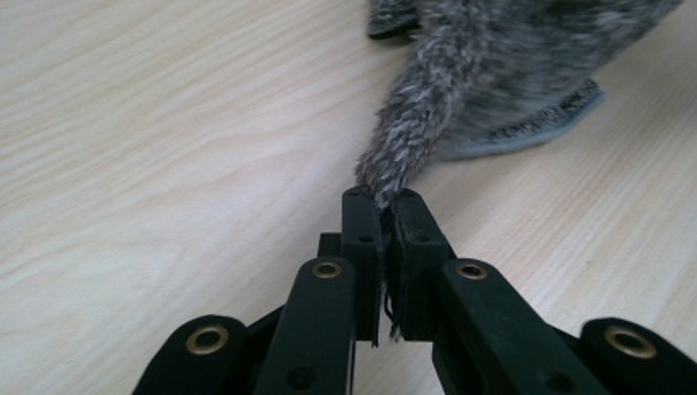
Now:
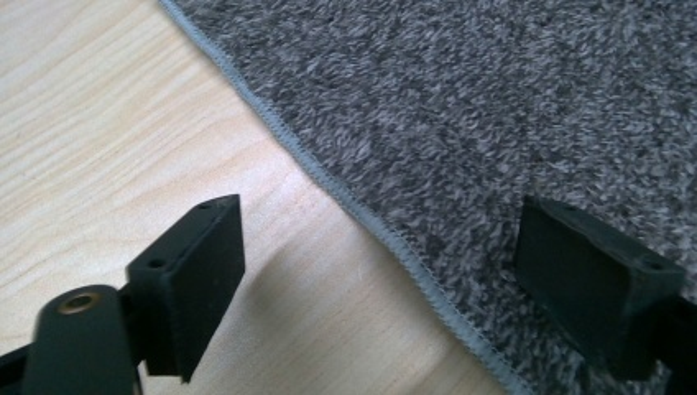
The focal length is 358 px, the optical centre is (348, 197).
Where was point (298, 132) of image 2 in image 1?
moved
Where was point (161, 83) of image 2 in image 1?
[162, 98]
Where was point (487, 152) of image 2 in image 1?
moved
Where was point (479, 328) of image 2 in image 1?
moved
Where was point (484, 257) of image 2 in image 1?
moved
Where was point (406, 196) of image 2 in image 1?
moved
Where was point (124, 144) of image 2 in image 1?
[123, 151]
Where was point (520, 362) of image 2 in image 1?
moved
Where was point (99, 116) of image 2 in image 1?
[97, 123]
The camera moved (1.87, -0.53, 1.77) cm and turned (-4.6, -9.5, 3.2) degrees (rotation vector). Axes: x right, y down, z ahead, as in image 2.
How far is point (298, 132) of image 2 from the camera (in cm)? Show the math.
Same point in image 1: it moved, so can't triangulate
Estimated depth ≈ 12.8 cm
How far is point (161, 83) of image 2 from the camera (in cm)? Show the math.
Same point in image 1: (162, 98)
Lens distortion: small
Without the rotation = (162, 98) rotated by (4.6, 9.5, -3.2) degrees = (223, 83)
Disparity in x = 223 - 161 = 62 px
Pixels from centre = 223 - 348 = -125 px
Depth = (focal length · move right - pixels from centre · move ahead) / disparity = (358 · 1.87 - (-125) · 1.77) / 62 = (669.46 - (-221.25)) / 62 = 890.71 / 62 = 14.4 cm
